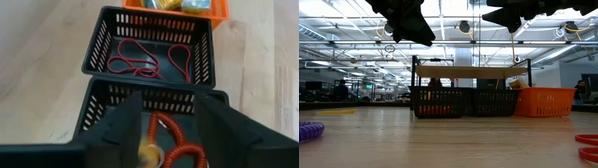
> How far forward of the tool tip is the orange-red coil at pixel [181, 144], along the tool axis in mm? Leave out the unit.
93
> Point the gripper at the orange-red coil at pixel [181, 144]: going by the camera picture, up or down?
down
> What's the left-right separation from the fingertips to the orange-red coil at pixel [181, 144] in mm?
right 28
